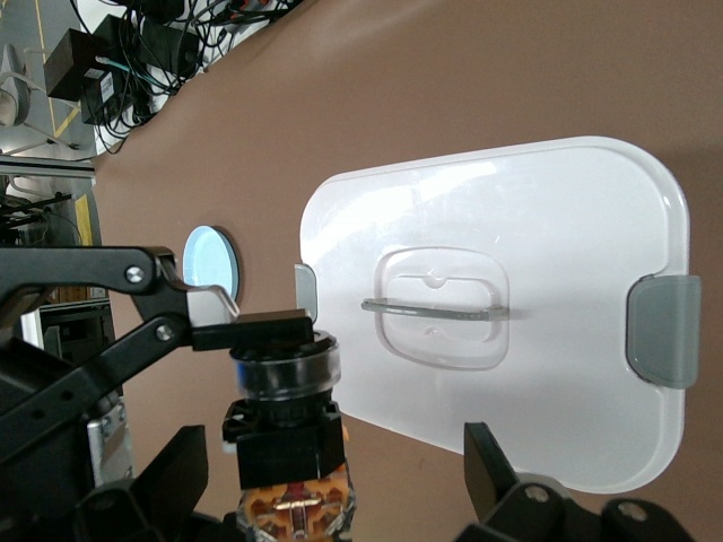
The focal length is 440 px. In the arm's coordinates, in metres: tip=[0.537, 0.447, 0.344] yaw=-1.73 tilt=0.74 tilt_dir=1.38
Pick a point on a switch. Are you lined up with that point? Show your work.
Switch: pixel (284, 435)
Spot straight below the gripper: (528, 338)
Gap right in the picture ≈ 0.017 m, ignoring height (the point only appears left of the landing spot because of the viewpoint)
Gap up in the picture ≈ 0.018 m, ignoring height (the point only appears below the landing spot because of the viewpoint)
Picture right, in the arm's axes = (cos(yaw), sin(yaw)) = (cos(-1.73), sin(-1.73)) = (-0.159, -0.987)
Picture up, in the arm's axes = (-sin(yaw), cos(yaw)) = (0.987, -0.159)
Move = gap right * picture right + gap up * picture up = 0.017 * (-0.159, -0.987) + 0.018 * (0.987, -0.159) = (0.015, -0.020) m
Target = tip + move = (0.537, 0.447) + (0.015, -0.020) = (0.552, 0.427) m
Length of the move = sqrt(0.015^2 + (-0.020)^2) = 0.025 m
Lined up (within 0.02 m)? 0.025 >= 0.02, so no
